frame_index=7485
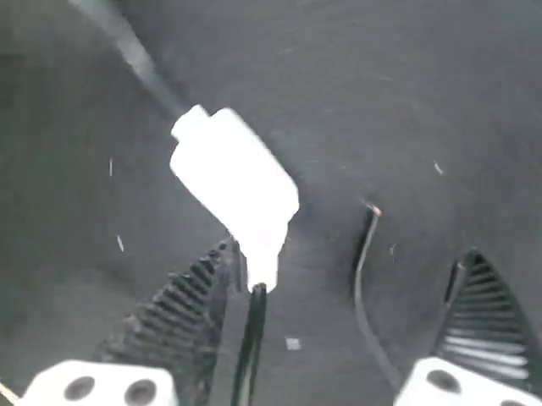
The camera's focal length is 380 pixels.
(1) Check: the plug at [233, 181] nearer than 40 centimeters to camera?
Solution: yep
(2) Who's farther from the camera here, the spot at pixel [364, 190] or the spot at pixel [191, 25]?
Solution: the spot at pixel [364, 190]
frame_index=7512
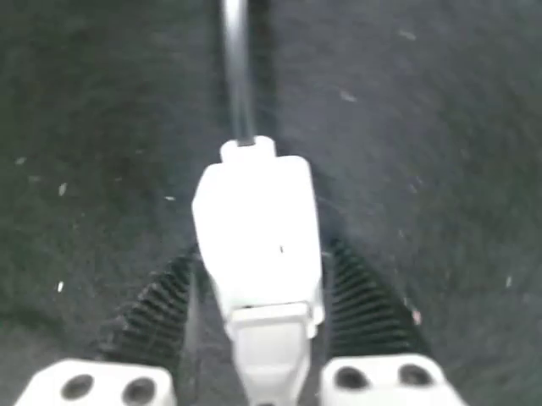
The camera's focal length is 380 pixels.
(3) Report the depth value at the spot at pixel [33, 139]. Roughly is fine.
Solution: 10 centimeters
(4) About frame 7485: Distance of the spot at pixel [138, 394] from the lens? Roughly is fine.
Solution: 7 centimeters
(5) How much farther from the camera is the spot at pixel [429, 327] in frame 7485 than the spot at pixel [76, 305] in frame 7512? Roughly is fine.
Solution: 7 centimeters
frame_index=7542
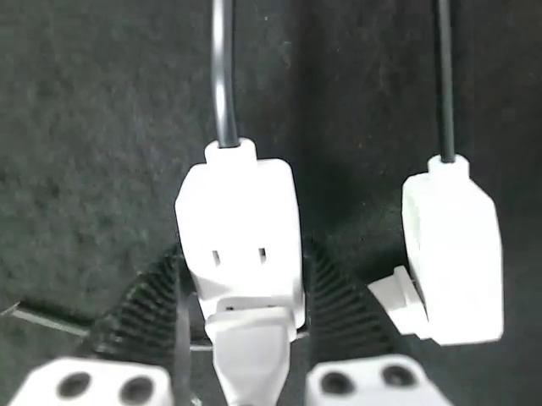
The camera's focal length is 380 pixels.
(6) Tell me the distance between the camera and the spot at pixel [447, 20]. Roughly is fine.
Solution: 10 centimeters
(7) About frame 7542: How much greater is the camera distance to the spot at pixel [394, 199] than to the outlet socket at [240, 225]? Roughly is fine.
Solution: 3 centimeters
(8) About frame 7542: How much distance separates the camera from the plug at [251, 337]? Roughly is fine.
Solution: 10 centimeters
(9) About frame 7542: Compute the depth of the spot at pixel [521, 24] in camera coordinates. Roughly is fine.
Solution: 10 centimeters
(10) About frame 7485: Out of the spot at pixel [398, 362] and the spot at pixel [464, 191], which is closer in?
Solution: the spot at pixel [464, 191]
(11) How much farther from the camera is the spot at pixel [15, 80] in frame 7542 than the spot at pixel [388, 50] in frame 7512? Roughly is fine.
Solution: 3 centimeters
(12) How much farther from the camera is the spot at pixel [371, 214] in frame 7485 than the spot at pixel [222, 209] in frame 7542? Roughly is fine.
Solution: 8 centimeters
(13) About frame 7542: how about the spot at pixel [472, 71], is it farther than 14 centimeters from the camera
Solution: nope
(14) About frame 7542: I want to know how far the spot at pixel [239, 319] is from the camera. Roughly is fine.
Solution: 11 centimeters
